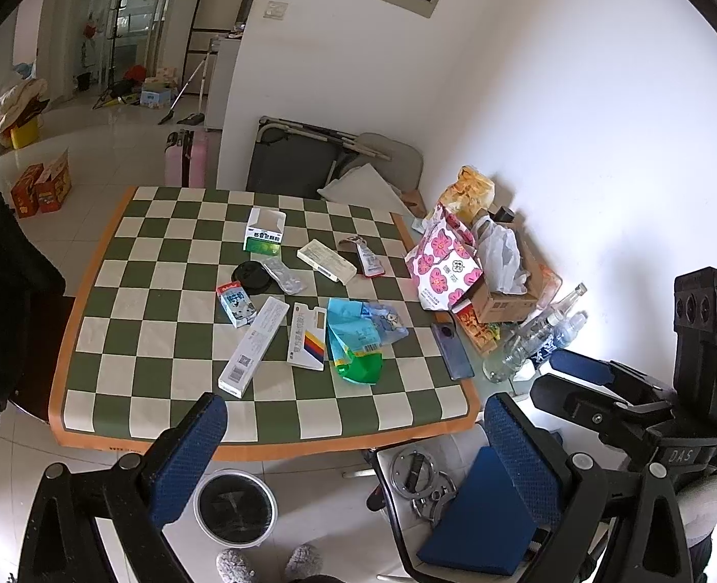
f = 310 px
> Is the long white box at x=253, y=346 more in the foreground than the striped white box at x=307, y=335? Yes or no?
yes
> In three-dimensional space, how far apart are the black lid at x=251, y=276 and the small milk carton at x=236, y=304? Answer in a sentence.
In the real scene, the black lid at x=251, y=276 and the small milk carton at x=236, y=304 are separated by 92 millimetres, point to point.
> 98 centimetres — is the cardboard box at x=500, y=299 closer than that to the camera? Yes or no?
yes
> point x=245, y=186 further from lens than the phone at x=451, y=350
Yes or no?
yes
